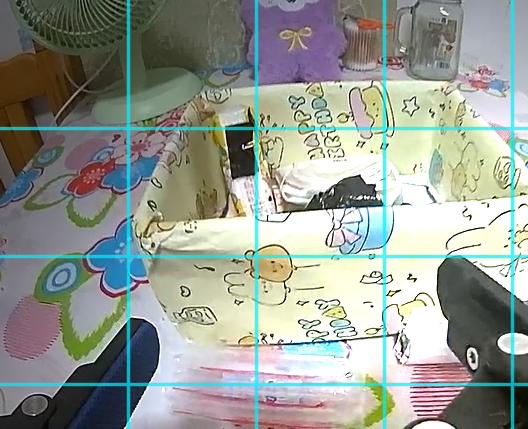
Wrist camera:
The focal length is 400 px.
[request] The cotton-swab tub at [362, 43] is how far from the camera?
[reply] 21.2 inches
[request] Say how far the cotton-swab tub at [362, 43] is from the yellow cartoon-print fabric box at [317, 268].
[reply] 18.8 inches
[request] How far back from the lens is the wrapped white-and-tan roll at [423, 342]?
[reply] 7.2 inches
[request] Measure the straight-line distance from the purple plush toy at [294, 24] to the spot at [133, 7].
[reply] 8.5 inches
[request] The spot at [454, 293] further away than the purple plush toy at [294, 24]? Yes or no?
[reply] no
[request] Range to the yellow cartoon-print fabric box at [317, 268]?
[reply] 6.7 inches
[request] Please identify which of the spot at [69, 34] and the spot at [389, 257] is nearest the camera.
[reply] the spot at [389, 257]
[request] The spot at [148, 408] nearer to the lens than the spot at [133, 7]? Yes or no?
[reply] yes
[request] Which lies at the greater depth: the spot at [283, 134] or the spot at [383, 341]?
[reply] the spot at [283, 134]
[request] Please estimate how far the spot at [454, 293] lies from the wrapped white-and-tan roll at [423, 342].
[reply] 4.3 inches
